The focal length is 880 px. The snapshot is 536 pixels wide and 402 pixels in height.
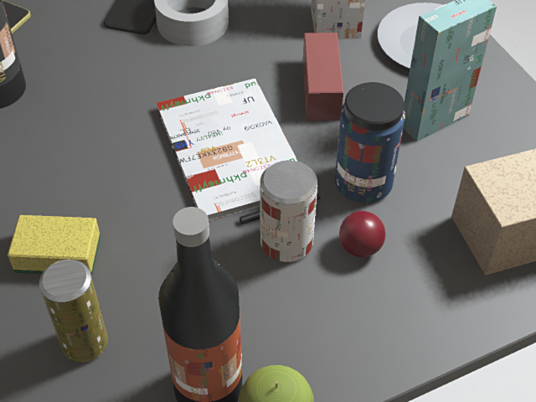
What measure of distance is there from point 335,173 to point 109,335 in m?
0.358

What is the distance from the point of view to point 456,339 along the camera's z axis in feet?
3.318

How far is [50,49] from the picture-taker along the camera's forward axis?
1324 millimetres

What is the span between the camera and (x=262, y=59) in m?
1.311

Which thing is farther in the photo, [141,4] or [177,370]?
[141,4]

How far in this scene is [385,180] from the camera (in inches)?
43.58

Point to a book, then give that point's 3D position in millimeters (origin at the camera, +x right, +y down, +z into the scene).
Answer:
(224, 145), at (-58, -75, 1183)

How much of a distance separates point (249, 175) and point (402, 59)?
317mm

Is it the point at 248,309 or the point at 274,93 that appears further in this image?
the point at 274,93

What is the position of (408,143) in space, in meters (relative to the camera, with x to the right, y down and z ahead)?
(0.193, -0.079, 1.205)

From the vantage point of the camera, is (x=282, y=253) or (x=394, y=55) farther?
(x=394, y=55)

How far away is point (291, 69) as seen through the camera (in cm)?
129.9

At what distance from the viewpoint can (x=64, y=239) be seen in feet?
3.455

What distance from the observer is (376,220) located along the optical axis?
3.458ft

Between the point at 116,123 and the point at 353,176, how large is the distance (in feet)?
1.160

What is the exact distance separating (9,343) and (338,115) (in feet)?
1.748

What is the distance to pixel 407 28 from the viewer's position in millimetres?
1351

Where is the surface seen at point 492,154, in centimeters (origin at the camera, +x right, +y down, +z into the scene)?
(30.6, -6.3, 119.3)

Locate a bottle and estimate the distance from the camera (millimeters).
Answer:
(201, 317), 798 millimeters
